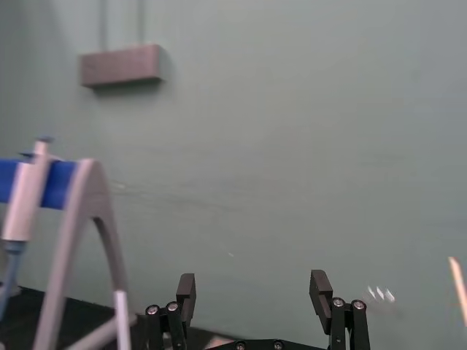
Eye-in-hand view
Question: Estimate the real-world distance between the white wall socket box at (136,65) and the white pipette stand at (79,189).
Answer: Approximately 20 inches.

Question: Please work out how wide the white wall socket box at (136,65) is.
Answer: Maybe 4 inches.

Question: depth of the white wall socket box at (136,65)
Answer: Roughly 30 inches.

